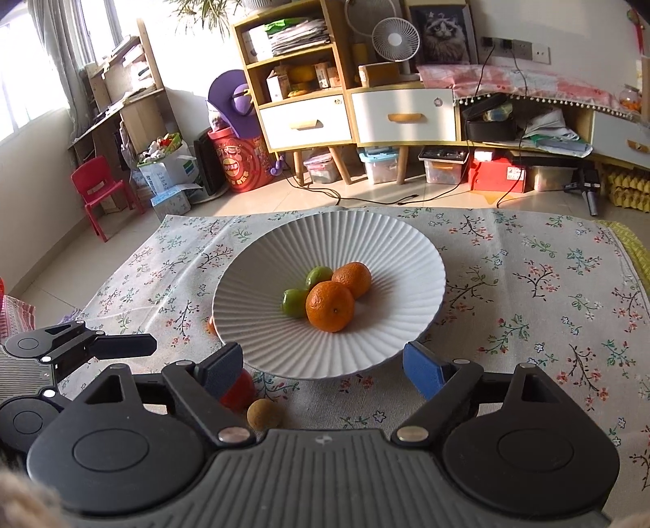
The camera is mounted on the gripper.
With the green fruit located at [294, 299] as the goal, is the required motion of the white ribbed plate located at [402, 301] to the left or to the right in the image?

left

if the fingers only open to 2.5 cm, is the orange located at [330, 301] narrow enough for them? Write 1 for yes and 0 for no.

0

